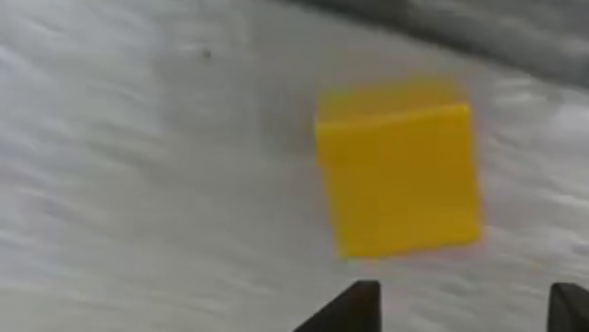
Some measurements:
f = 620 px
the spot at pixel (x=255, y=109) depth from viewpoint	15.2 cm
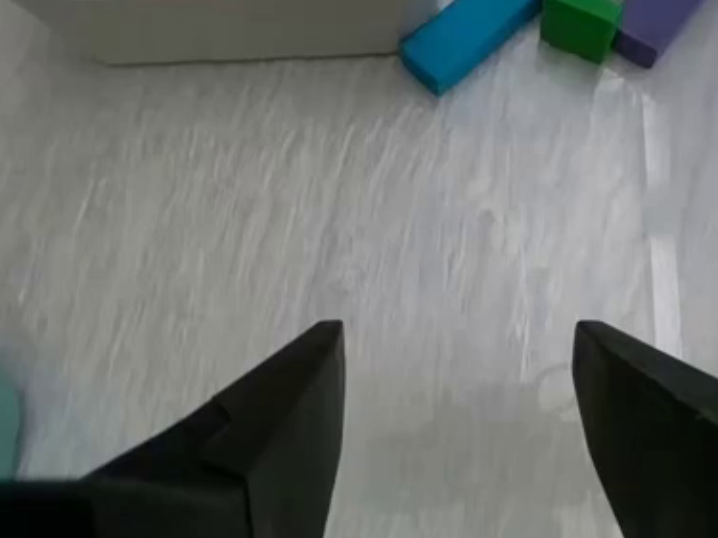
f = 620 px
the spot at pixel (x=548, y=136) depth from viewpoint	25.7 cm
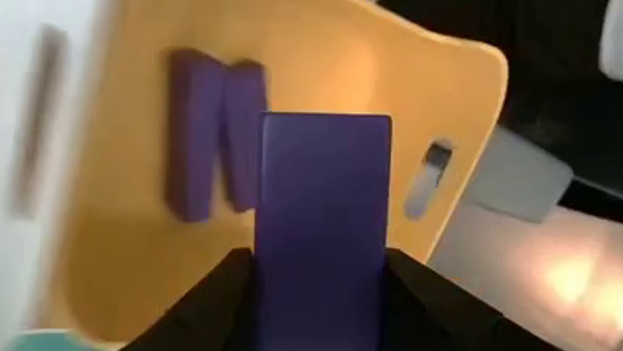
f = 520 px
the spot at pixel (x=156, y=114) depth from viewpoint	22.3 cm
